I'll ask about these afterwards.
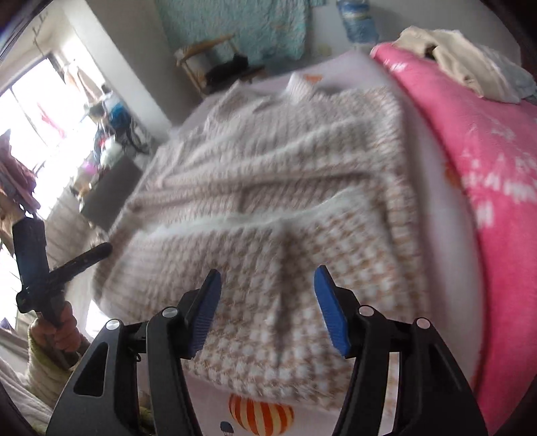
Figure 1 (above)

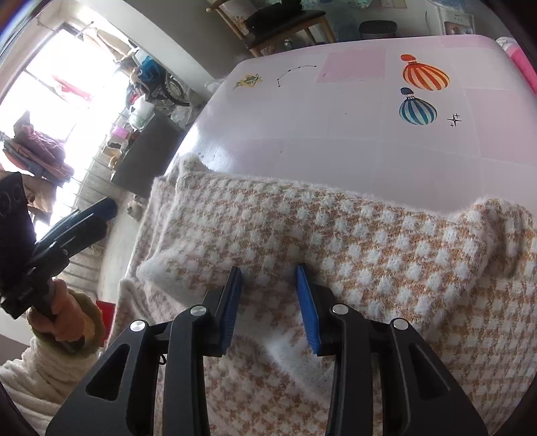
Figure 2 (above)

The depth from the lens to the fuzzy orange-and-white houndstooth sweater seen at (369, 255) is 10.2 cm.
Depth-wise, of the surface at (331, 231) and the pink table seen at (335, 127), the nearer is the surface at (331, 231).
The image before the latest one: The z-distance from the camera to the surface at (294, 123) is 25.8 cm.
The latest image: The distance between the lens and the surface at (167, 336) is 6.7 cm.
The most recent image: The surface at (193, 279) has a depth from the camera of 13.9 cm.
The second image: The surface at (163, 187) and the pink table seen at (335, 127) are 25.2 cm apart.
